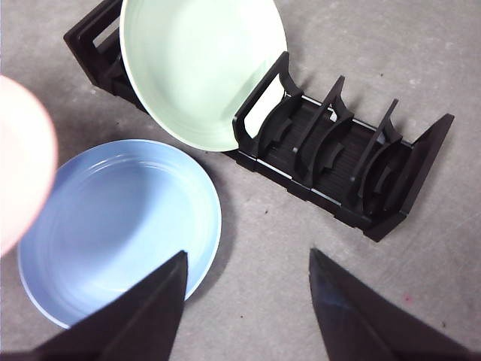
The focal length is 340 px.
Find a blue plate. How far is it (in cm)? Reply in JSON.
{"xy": [113, 226], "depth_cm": 35.9}
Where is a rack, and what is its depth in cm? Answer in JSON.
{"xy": [346, 165], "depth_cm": 38.1}
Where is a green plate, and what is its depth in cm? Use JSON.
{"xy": [195, 67], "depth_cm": 35.9}
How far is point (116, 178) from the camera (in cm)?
38.0
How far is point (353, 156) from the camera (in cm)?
38.6
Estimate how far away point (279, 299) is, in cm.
32.8
